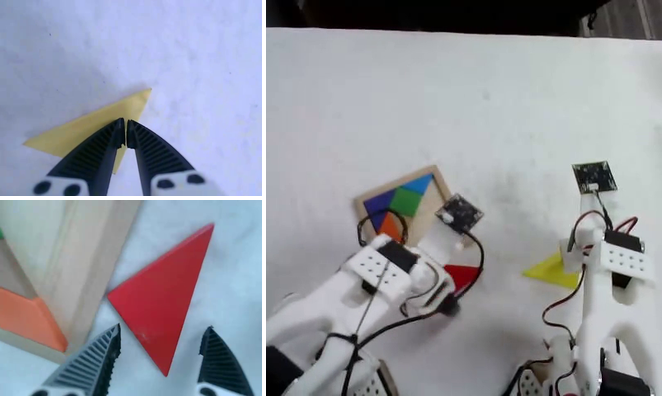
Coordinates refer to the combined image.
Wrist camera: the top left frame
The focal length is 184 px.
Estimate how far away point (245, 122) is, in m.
0.147
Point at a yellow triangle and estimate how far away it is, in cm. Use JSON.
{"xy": [82, 131], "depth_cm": 13.6}
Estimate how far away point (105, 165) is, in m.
0.094
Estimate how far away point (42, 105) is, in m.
0.132
